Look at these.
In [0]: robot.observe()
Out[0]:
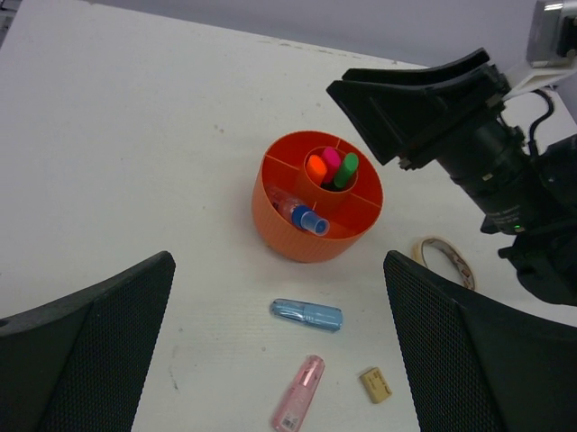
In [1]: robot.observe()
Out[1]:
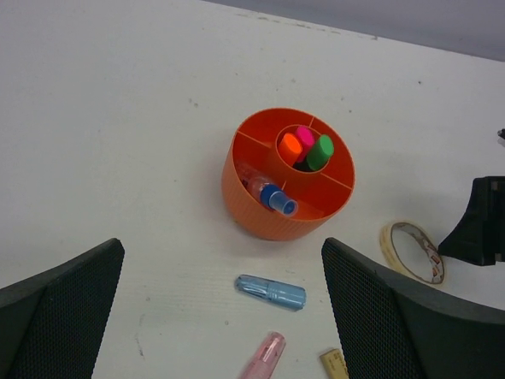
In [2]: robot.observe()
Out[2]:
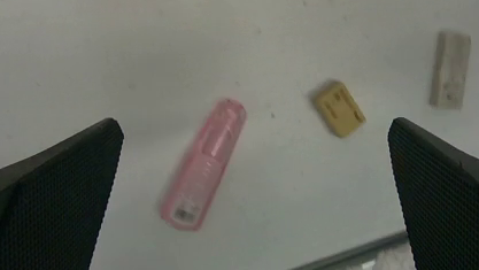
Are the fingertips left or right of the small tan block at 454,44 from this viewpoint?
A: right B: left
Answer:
B
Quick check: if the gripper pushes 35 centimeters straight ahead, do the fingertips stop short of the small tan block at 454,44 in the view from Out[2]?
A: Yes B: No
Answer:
B
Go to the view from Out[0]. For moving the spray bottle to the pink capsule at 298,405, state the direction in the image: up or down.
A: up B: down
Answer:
B
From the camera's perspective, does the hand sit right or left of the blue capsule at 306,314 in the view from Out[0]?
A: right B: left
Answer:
B
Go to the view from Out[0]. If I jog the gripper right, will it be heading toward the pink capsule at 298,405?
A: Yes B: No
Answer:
A
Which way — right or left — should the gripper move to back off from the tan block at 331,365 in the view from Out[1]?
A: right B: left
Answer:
B
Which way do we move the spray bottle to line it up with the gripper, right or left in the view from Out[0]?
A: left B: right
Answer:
A
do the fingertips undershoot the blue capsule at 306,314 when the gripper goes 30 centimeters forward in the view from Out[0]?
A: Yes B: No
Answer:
B
